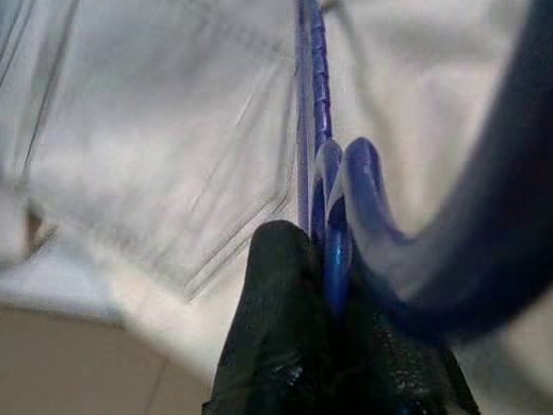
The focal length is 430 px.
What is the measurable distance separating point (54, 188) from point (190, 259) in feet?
0.329

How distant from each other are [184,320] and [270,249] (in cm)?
15.3

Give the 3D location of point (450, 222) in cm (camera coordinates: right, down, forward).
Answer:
(2.7, 0.2, 6.6)

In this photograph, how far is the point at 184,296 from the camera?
0.221 m

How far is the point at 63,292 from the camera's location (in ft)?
0.778

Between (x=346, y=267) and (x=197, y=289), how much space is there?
6.31 inches

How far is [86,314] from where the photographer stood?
0.748ft

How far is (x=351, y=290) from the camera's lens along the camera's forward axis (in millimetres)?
71

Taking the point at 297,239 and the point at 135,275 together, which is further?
the point at 135,275

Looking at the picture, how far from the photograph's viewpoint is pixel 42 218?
0.262 meters

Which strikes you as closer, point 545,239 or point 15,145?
point 545,239

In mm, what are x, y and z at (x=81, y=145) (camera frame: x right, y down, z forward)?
(-118, -37, 261)

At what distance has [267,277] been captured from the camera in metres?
0.069

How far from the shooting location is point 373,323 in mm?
67

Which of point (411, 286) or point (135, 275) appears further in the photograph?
point (135, 275)

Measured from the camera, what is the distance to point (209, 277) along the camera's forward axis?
223 millimetres

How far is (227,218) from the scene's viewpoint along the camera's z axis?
0.781 feet

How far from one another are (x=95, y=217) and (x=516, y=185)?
246mm

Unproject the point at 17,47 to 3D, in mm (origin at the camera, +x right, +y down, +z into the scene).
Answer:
(-150, -92, 251)

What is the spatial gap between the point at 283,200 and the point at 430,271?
17.2 centimetres
